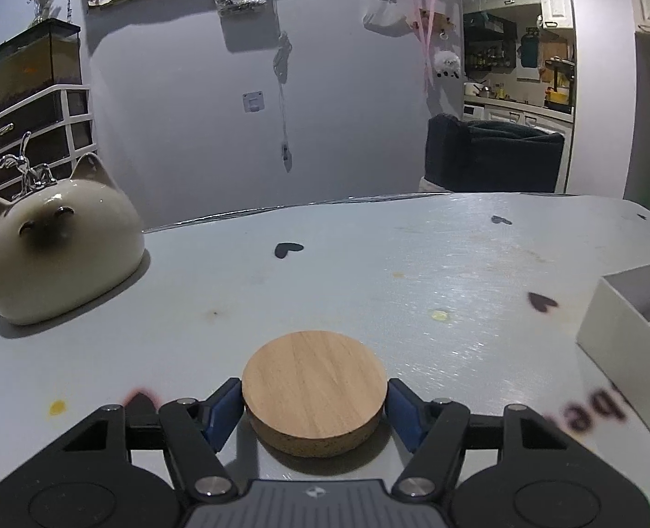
What depth does the camera see the grey heart-printed table at column 361, row 268 at? -> 28.1 centimeters
So how far away from us is the surface at column 535, row 187 in this picture? -> 65.6 centimeters
